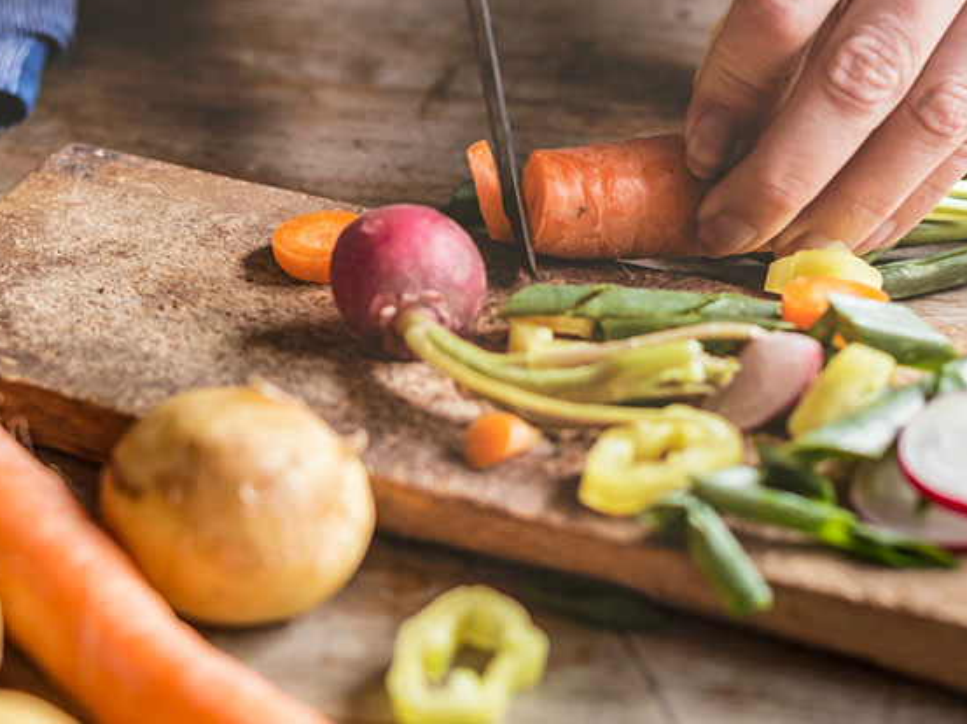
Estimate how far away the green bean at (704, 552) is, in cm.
65.5
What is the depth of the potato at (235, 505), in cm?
65.5
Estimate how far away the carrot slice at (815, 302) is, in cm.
71.6
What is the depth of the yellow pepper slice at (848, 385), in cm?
68.2
